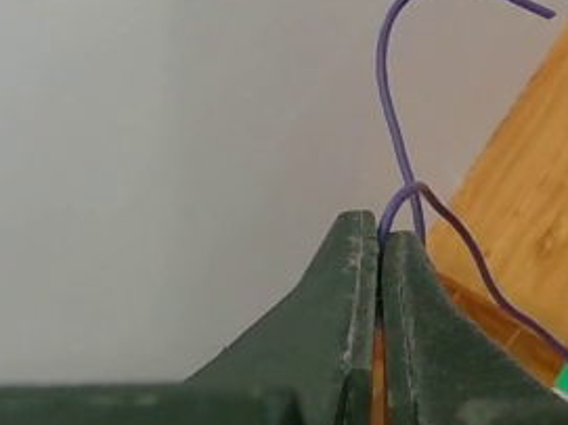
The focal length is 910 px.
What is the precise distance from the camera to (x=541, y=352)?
799 mm

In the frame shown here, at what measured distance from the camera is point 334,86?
2.916 ft

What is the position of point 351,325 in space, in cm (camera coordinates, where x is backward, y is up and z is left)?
(-9.8, -1.2, -0.7)

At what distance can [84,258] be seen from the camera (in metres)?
0.776

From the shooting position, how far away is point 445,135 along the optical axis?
3.250ft

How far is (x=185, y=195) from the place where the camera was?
0.820m

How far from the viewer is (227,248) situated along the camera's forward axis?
0.857 m

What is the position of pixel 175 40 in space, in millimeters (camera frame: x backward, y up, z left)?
(-776, 147, 91)

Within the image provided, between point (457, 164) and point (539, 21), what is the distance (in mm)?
206

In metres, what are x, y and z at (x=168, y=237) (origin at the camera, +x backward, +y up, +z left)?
(-0.818, -0.020, 0.099)

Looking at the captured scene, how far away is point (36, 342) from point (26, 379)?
0.032m

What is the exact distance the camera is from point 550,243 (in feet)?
2.923

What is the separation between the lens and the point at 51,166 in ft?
2.430

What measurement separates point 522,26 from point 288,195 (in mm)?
370

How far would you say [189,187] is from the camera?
82.0 cm

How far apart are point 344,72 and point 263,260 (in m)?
0.201
